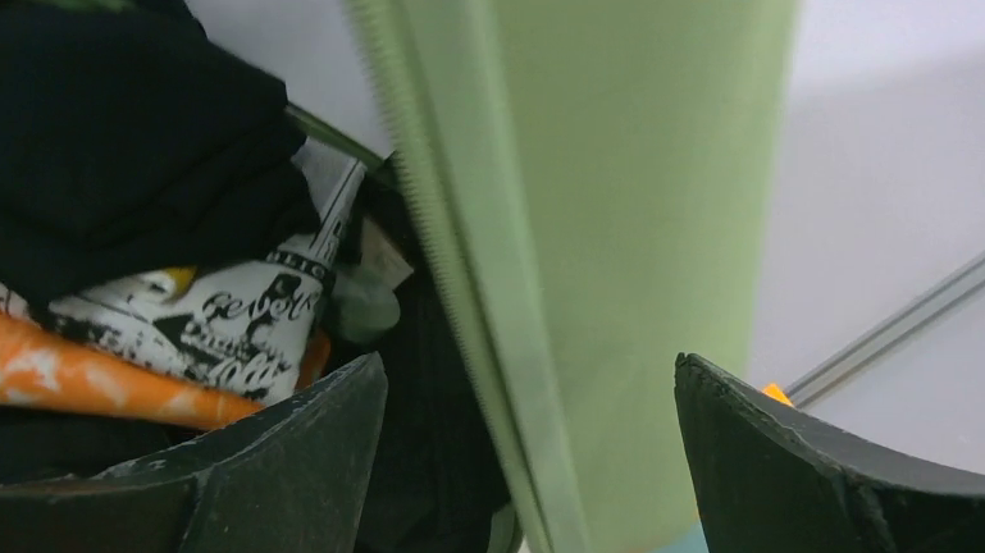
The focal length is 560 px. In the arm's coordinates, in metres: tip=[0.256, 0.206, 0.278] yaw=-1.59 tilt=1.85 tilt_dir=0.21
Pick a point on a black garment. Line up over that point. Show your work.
Black garment: at (150, 181)
Where the gripper would land: (528, 363)
Error right in the picture ≈ -0.157 m
Error up in the picture ≈ 0.165 m
Picture right, in the arm's axes = (cos(yaw), sin(yaw)) = (cos(-1.59), sin(-1.59)) = (-0.019, -1.000)
Picture up, in the arm's axes = (-sin(yaw), cos(yaw)) = (1.000, -0.019)
Move = error right · picture right + error up · picture up = -0.157 · (-0.019, -1.000) + 0.165 · (1.000, -0.019) = (0.168, 0.154) m
Goal = tip + move = (0.256, 0.206) + (0.168, 0.154) = (0.424, 0.360) m
Distance to move = √(0.168² + 0.154²) = 0.228 m
Already lined up (within 0.02 m)? 0.228 ≥ 0.02, so no
